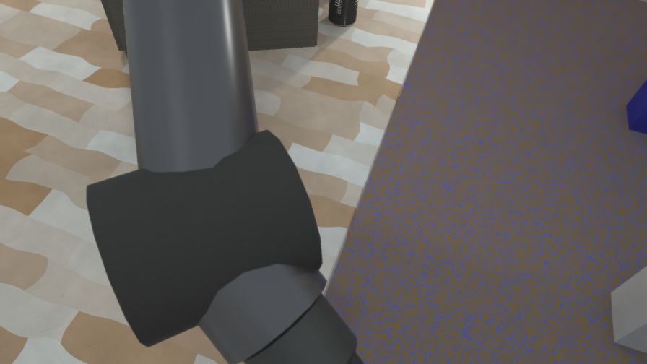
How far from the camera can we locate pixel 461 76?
2.242m

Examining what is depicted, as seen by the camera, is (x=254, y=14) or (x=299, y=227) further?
(x=254, y=14)

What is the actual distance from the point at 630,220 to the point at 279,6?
1.693 metres

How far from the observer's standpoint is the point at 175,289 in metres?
0.225

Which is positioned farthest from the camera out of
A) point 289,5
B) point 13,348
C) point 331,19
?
point 331,19

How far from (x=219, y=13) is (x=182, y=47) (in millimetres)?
34

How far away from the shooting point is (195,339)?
1.510 feet

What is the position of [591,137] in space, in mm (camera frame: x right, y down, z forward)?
(1219, -202, 2017)

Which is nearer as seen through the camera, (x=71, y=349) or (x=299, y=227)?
(x=299, y=227)

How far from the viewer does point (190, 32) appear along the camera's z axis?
25.5 centimetres

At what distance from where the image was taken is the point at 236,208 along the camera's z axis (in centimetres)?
23.5

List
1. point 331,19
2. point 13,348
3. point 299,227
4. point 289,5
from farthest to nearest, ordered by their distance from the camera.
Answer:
point 331,19 > point 289,5 > point 13,348 > point 299,227

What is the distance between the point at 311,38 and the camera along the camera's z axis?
0.771m

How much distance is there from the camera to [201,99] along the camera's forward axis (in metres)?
0.250

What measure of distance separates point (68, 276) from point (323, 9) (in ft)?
2.105

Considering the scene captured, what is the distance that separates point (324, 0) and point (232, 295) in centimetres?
77.3

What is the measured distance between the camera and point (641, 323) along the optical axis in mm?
1319

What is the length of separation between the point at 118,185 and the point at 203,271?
66 mm

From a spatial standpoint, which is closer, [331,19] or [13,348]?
[13,348]

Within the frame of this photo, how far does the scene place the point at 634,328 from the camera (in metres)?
1.344

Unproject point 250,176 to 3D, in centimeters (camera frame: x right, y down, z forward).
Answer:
(-4.0, -0.3, 24.3)

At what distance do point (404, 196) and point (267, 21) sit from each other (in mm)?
1145

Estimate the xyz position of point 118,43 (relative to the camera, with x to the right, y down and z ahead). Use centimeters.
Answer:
(-33.4, -22.6, 72.3)
